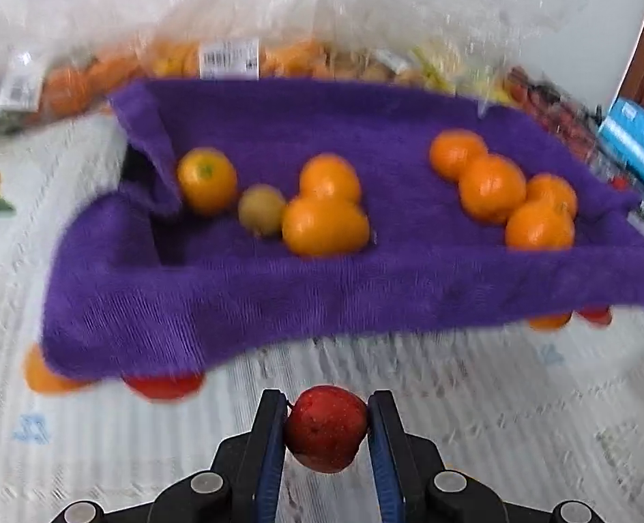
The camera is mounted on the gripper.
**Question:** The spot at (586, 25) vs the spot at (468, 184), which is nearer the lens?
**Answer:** The spot at (468, 184).

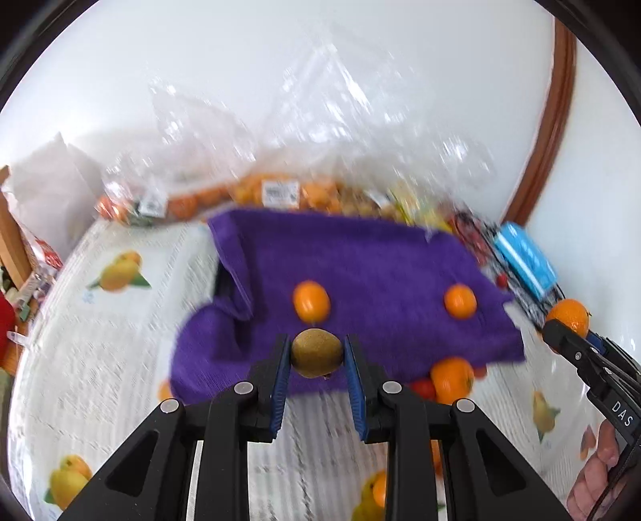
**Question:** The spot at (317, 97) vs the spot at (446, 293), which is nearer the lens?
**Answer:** The spot at (317, 97).

